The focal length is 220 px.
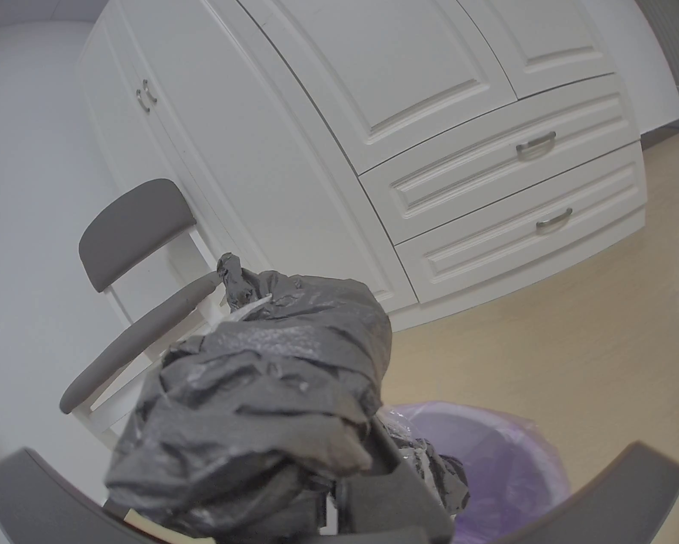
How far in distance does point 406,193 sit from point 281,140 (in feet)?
1.030

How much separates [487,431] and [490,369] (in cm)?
33.1

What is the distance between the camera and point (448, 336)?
1.765ft

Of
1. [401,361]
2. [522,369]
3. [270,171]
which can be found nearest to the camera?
[522,369]

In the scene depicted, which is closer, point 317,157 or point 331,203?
point 317,157

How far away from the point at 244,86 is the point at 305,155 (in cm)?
24.0

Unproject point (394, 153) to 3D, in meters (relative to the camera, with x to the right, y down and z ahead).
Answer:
(0.118, -0.249, 0.433)

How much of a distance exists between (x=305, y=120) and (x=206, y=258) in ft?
1.512

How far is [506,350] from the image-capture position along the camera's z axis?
40.5cm

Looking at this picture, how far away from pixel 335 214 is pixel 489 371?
489mm

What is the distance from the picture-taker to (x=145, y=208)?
1.615 ft

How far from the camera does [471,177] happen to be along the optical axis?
0.419 meters

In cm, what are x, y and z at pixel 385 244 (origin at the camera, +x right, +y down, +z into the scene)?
(11.2, -6.7, 53.3)

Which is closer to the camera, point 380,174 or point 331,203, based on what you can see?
point 380,174

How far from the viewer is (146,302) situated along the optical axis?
0.784 meters

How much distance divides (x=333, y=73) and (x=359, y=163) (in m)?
0.207

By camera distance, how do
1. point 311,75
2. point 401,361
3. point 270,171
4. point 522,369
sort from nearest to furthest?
point 522,369 → point 311,75 → point 270,171 → point 401,361

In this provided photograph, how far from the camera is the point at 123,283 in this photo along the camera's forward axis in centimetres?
71.5

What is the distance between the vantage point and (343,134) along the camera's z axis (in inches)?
17.09

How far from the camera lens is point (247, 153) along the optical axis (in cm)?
48.9

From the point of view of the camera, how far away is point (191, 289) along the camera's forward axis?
0.279 metres

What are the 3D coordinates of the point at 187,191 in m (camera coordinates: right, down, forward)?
(-0.464, -0.248, 0.570)
